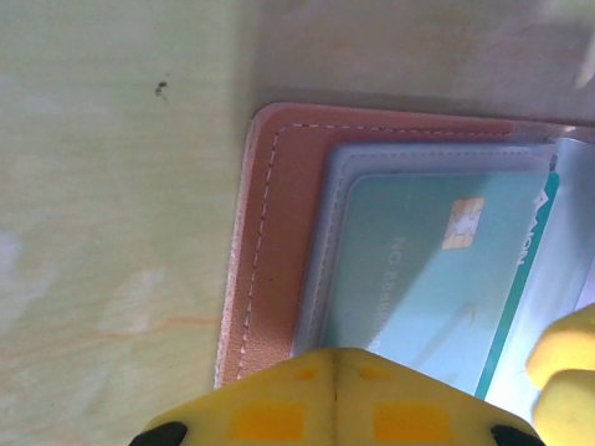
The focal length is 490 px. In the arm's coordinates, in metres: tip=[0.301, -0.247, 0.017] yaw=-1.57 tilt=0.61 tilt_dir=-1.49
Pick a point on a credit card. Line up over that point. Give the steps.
Credit card: pixel (430, 265)
Going straight down, the gripper lands at: (336, 343)
Offset right in the picture ≈ 0.023 m
Offset up in the picture ≈ 0.010 m
Picture right, in the arm's axes = (cos(yaw), sin(yaw)) = (cos(-1.57), sin(-1.57)) = (0.001, -1.000)
Picture up, in the arm's axes = (-sin(yaw), cos(yaw)) = (1.000, 0.001)
Move = offset right · picture right + offset up · picture up = 0.023 · (0.001, -1.000) + 0.010 · (1.000, 0.001) = (0.010, -0.023) m
Goal = tip + move = (0.301, -0.247) + (0.010, -0.023) = (0.311, -0.270) m
Length of the move = √(0.010² + (-0.023)²) = 0.025 m
Lined up already (within 0.02 m)? 0.025 ≥ 0.02, so no
